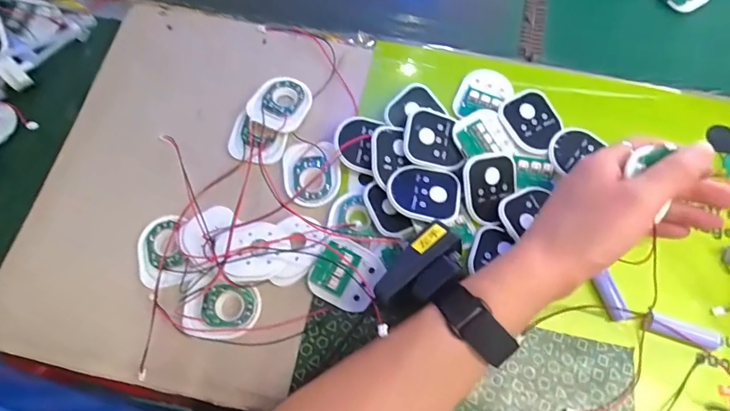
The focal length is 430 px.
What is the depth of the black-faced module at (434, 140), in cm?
35.8
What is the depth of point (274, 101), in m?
0.37
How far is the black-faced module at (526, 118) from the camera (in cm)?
37.0
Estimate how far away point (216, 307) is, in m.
0.33
